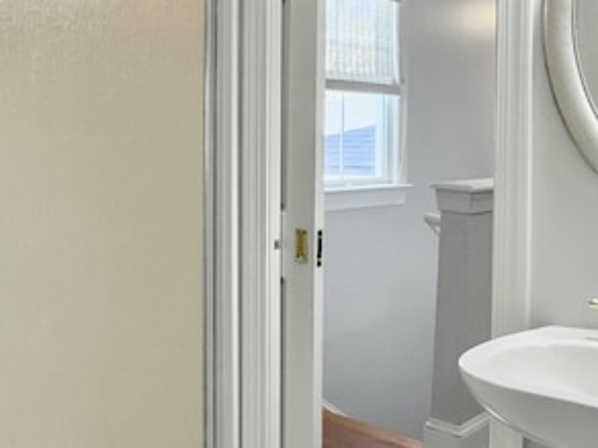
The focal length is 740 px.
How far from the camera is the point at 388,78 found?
3.84 m

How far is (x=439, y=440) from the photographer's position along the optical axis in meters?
2.87

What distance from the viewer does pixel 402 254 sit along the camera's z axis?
3990 millimetres

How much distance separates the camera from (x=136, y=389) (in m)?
2.03

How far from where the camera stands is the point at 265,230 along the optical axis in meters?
2.13

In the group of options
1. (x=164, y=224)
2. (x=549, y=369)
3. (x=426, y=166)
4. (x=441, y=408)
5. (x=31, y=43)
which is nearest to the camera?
(x=549, y=369)

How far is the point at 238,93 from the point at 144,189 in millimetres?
389

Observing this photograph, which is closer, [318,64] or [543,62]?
[543,62]

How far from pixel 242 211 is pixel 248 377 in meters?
0.47

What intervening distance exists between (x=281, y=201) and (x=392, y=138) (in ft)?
6.22

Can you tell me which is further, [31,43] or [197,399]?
[197,399]

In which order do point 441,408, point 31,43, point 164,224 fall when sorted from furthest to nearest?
point 441,408 → point 164,224 → point 31,43

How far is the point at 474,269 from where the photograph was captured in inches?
110

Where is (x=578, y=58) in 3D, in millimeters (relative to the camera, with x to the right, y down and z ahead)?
(576, -341, 1467)

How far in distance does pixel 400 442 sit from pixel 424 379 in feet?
3.56

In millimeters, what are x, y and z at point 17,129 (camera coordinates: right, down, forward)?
(-630, -217, 1722)

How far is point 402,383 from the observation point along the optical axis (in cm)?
407

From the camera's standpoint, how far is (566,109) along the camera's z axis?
58.4 inches

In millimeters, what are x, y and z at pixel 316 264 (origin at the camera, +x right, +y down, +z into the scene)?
(53, 111, 2124)

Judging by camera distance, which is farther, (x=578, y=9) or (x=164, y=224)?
(x=164, y=224)

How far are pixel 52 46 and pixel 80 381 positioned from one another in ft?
2.67

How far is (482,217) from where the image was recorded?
9.09ft

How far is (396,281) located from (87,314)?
2.32 meters
